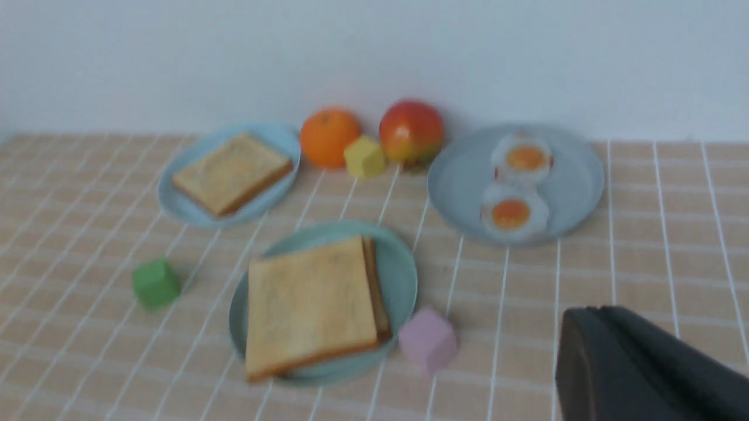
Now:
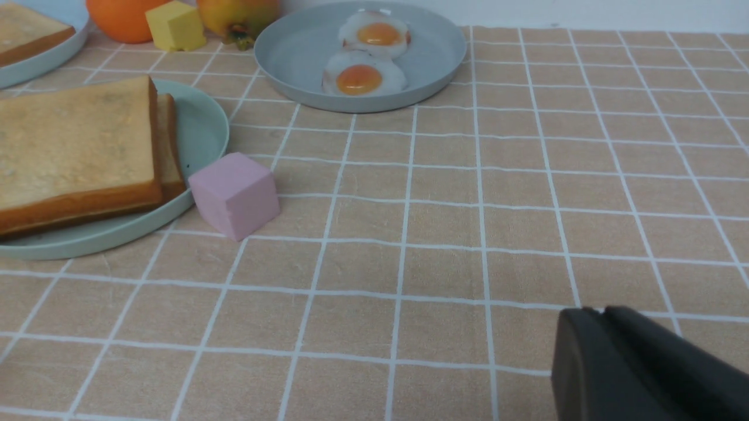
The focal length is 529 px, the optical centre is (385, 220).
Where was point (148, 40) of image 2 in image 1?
[342, 165]
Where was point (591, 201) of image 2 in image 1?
[711, 353]
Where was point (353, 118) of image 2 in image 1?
[507, 252]
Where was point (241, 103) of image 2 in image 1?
[419, 236]
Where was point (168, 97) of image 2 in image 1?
[369, 240]
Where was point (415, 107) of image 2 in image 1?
[558, 241]
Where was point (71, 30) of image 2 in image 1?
[290, 165]
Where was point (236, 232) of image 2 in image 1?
[429, 372]
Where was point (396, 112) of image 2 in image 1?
[543, 247]
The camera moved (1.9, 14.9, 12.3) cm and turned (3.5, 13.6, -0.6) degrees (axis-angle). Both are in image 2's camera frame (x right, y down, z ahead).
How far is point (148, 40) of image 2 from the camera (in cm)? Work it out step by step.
Match in image 1: (342, 165)
Lens distortion: small
Without the rotation = (342, 165) rotated by (-3.5, -13.6, 0.6) degrees = (212, 195)
Shift in y = 195 - 40 = 155 px
Pixels from centre = 195 - 220 = -25 px
Depth = (focal length * move down - pixels from centre * move ahead) / shift = (529 * 14.9 - (-25) * 12.3) / 155 = (7882.1 - (-307.5)) / 155 = 8189.6 / 155 = 52.8 cm
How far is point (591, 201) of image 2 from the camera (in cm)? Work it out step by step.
Match in image 1: (711, 353)
Lens distortion: small
Without the rotation = (711, 353) rotated by (-3.5, -13.6, 0.6) degrees = (560, 374)
Shift in y = 374 - 201 = 173 px
Pixels from centre = 374 - 220 = 154 px
Depth = (focal length * move down - pixels from centre * move ahead) / shift = (529 * 14.9 - 154 * 12.3) / 173 = (7882.1 - 1894.2) / 173 = 5987.9 / 173 = 34.6 cm
